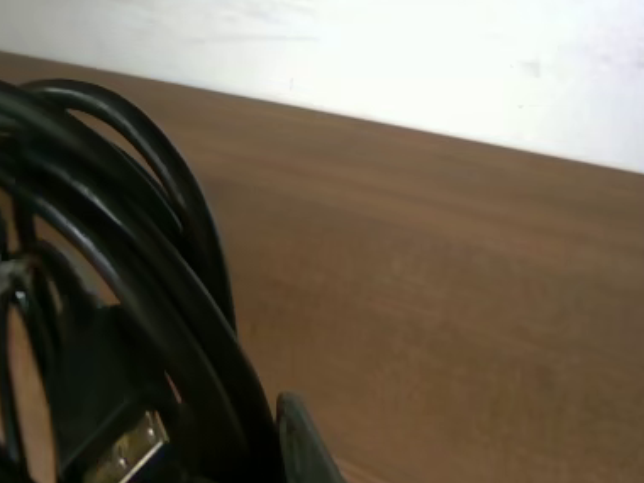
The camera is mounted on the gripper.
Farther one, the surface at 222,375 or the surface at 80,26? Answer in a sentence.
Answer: The surface at 80,26 is the farther one.
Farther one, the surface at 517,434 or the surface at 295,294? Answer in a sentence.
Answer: The surface at 295,294 is the farther one.
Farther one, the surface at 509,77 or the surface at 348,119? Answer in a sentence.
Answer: The surface at 348,119 is the farther one.
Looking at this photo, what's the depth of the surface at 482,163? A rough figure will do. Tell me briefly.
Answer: 610 millimetres from the camera.
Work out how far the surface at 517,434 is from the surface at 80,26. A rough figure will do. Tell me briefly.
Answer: ~739 millimetres
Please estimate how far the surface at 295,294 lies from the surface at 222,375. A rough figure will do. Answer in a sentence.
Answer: My estimate is 416 millimetres.
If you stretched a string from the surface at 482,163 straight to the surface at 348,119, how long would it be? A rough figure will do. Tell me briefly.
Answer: Approximately 166 millimetres.
